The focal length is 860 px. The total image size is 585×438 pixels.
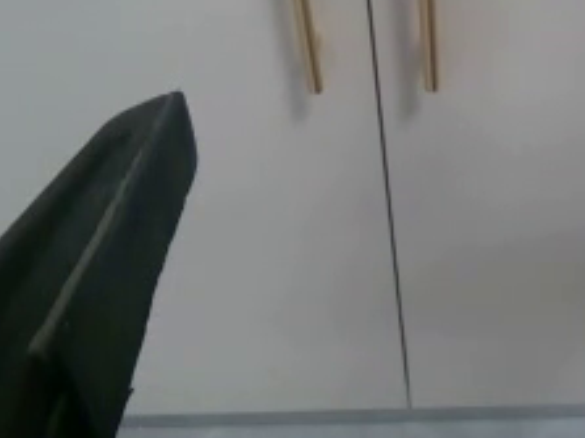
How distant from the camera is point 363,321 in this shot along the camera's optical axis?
2.633ft

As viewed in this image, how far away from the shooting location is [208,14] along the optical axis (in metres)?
0.57

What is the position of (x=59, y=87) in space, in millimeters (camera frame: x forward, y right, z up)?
(627, -159, 93)

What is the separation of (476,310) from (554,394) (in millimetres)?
171

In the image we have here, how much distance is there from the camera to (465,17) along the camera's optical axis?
553mm

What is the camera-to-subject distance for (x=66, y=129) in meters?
0.66

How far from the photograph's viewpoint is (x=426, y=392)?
885 mm

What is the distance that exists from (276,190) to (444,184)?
13.3 cm

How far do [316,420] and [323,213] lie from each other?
1.291 feet

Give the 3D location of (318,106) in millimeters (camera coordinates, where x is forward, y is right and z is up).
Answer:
(622, 20, 82)

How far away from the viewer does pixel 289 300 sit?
0.79 m

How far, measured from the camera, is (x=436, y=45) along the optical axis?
54.6cm

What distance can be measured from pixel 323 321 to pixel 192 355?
136 mm

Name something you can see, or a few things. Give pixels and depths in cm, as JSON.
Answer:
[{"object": "cabinet doors", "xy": [365, 69], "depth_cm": 59.5}]

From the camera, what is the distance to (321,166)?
0.67 m
